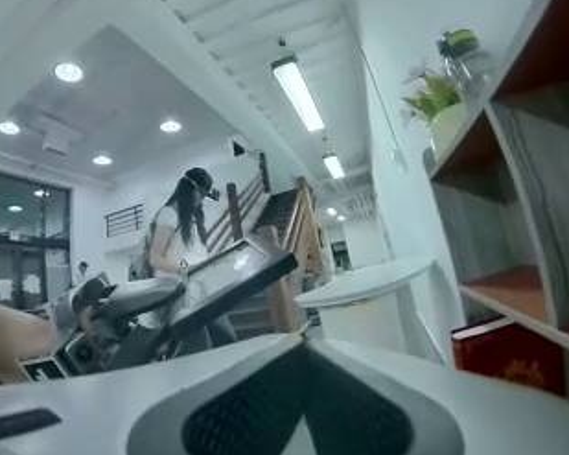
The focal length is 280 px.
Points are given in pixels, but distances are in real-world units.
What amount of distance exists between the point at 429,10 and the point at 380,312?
864 mm

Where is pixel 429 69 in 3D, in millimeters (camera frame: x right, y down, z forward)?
(248, -267, 390)

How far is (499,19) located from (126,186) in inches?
195.06

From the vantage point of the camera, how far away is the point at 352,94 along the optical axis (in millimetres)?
2680

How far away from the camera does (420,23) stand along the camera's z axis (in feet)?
1.730

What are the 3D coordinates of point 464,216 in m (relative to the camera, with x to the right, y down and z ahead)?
(0.322, -0.012, 0.441)

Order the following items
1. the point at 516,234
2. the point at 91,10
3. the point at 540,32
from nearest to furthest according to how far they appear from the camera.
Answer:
1. the point at 540,32
2. the point at 516,234
3. the point at 91,10

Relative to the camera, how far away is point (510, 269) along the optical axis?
15.79 inches

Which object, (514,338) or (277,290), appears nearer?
(514,338)

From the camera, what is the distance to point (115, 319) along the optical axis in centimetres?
26.0

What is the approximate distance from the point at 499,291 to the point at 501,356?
0.422ft

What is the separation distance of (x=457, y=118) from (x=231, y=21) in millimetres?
1902

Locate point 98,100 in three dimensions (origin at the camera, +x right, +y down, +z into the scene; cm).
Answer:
(-196.2, -124.7, 244.4)

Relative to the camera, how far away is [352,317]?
88.3cm

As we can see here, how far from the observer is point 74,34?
46.53 inches

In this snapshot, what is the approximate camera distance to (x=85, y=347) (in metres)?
0.224

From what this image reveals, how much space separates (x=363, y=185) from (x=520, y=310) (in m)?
3.790

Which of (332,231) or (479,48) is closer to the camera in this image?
(479,48)

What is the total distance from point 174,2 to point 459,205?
1.946 meters

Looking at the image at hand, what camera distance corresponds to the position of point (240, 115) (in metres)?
2.494

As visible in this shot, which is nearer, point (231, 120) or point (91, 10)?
point (91, 10)

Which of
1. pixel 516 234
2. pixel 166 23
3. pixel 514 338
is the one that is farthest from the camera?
pixel 166 23

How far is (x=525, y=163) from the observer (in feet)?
0.558
